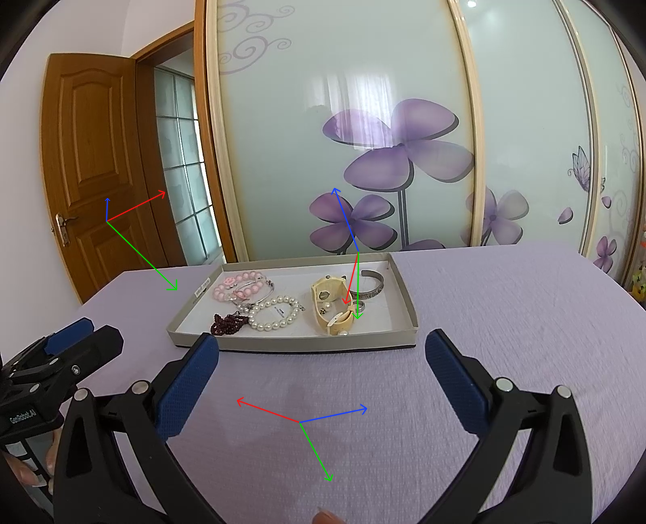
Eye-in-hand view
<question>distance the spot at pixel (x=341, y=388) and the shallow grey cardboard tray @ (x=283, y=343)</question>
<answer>76 mm</answer>
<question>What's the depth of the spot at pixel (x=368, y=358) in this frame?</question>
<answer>237 mm</answer>
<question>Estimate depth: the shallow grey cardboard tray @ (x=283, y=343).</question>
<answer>244 mm</answer>
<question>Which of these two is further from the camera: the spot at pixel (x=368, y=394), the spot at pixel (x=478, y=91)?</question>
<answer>The spot at pixel (x=478, y=91)</answer>
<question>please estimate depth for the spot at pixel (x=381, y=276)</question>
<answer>363 mm</answer>
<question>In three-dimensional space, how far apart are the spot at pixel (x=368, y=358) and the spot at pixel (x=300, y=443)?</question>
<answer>111 mm</answer>
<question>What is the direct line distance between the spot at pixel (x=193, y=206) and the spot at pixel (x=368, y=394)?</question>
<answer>2526 mm</answer>
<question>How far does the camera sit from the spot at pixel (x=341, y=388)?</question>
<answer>208 mm</answer>
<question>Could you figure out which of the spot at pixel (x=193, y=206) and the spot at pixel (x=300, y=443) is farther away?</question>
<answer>The spot at pixel (x=193, y=206)</answer>
